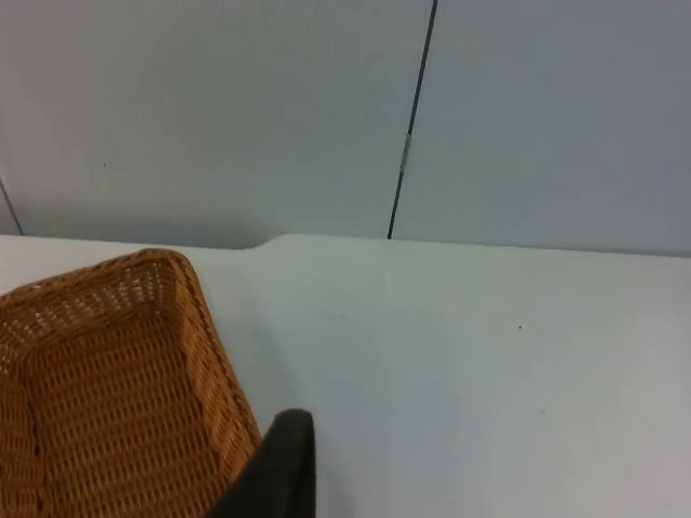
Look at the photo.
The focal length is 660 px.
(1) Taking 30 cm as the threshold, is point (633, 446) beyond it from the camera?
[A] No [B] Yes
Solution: B
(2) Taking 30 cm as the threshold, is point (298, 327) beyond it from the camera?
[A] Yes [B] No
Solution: A
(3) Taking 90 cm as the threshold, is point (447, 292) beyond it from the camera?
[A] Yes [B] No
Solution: B
